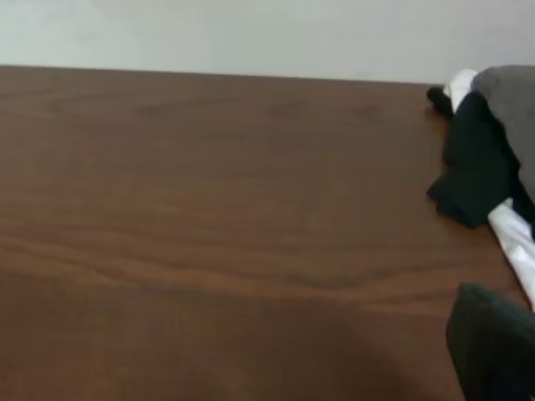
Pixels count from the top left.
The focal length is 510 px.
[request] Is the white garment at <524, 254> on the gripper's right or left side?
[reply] That's right.
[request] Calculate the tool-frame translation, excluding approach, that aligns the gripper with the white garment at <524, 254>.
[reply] Go 21.4 cm right and 13.4 cm down.
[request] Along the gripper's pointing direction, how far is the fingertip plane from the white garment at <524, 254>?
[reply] 19.9 cm forward.
